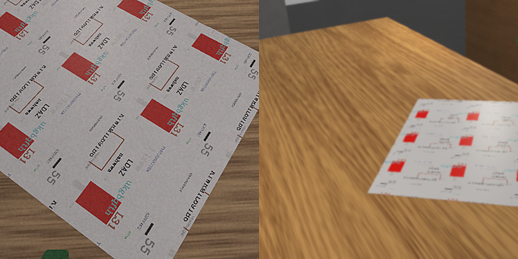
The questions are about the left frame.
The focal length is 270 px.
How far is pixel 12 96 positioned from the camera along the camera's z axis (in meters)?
0.231

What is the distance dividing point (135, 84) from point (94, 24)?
0.249ft

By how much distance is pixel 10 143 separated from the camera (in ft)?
0.708

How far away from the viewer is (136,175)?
0.205 m

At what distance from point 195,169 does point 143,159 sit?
4.0cm

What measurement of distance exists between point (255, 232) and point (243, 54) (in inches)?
5.89

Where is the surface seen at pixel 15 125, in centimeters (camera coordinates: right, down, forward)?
(-9.1, -0.3, 22.1)

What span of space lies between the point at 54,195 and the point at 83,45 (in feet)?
0.442

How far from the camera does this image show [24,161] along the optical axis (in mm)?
210

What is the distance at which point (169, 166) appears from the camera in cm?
20.7

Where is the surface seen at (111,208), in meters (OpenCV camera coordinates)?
(-0.013, 0.056, 0.196)

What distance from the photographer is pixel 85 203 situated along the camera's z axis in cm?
19.8

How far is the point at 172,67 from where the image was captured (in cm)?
24.0

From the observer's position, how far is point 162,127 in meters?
0.219

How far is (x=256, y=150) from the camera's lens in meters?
0.211

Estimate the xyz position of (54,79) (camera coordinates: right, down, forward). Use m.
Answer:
(-0.064, -0.043, 0.237)

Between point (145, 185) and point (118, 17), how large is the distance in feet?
0.528
